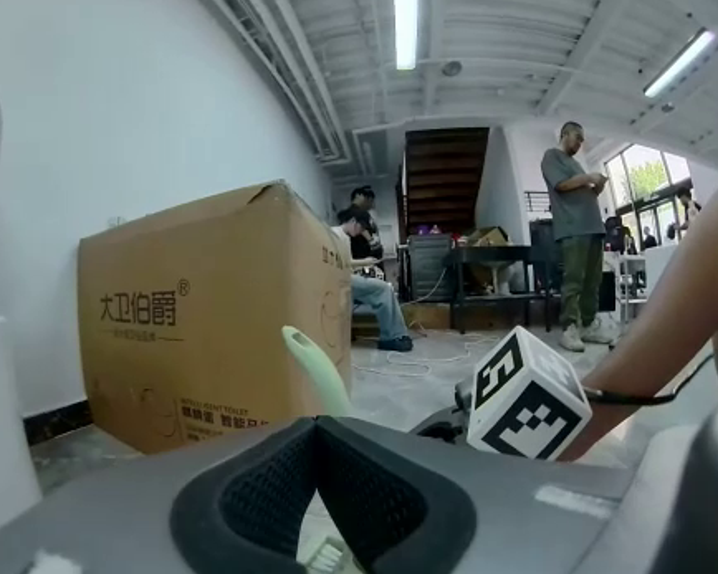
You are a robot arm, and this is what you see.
What's the distance between the spot at pixel (447,86) and the spot at pixel (134,91)?
1. 3.19 metres
2. 6.12 metres
3. 11.75 metres
4. 22.57 metres
1
How far is the spot at pixel (253,179) from me, looking through this camera?
1. 0.19 metres
2. 0.82 metres
3. 0.40 metres
4. 1.70 metres
4
Give me the depth of the spot at pixel (134,91).
1. 1.05 metres
2. 0.40 metres
3. 0.25 metres
4. 0.65 metres
4
